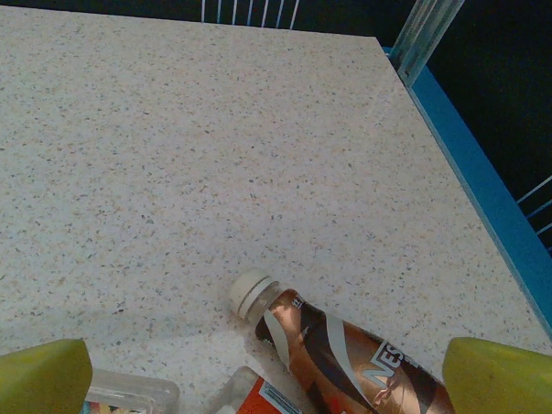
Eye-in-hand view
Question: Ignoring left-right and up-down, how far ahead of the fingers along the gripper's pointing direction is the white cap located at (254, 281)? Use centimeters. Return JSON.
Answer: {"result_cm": 11.4}

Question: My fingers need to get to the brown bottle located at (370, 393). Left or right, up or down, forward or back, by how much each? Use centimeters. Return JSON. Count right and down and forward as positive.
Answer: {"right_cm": 5.3, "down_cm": 8.1, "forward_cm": 5.3}

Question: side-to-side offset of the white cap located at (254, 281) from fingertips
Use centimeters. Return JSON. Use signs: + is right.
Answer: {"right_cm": -0.6}

